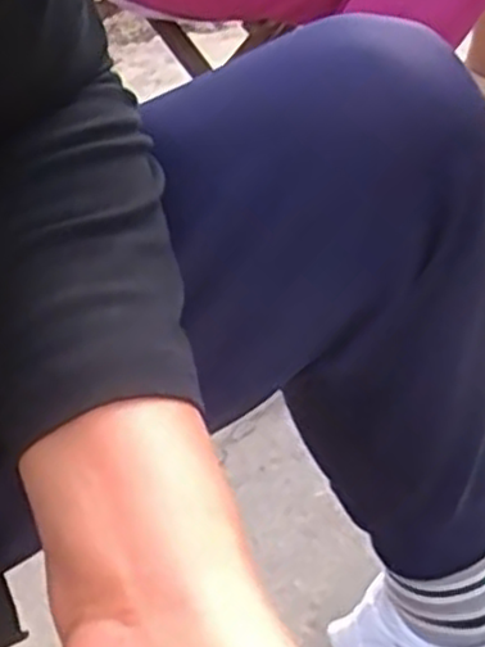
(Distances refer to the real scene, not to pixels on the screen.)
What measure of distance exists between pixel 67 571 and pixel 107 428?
4.2cm

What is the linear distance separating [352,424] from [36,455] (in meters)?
0.190

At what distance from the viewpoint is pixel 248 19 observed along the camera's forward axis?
90.4cm

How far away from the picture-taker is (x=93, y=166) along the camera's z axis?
1.038 ft

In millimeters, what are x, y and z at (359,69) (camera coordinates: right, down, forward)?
(45, -98, 332)

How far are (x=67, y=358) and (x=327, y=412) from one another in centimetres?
18.6

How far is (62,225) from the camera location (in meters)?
0.301

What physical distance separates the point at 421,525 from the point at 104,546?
28.3cm

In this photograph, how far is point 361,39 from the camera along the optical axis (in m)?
0.334

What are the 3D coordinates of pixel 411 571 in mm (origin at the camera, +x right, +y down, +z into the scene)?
(103, 152, 572)

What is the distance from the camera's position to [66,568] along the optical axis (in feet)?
0.858

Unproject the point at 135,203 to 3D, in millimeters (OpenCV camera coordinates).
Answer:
(-40, -45, 321)

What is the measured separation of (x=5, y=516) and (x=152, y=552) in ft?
0.610

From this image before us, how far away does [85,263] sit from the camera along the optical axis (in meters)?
0.298

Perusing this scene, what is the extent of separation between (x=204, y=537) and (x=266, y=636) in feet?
0.099

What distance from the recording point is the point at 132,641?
0.238m

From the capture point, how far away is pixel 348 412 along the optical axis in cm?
42.0

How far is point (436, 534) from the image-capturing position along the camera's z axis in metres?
0.506
